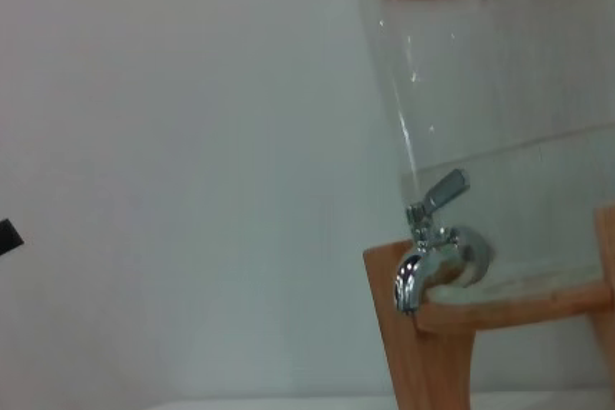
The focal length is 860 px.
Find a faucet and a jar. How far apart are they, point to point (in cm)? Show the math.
Faucet: pixel (447, 255), depth ≈ 45.6 cm
Jar: pixel (502, 33), depth ≈ 44.9 cm
Gap across the image ≈ 11.8 cm
Depth gap = 45.6 - 44.9 = 0.7 cm
Distance = sqrt(gap across the image^2 + depth gap^2) = sqrt(11.8^2 + 0.7^2) = 11.8 cm
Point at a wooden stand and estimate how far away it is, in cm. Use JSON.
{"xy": [427, 347], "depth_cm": 52.7}
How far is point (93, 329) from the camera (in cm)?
105.3
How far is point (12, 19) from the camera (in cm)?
101.4
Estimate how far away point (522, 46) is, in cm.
44.8
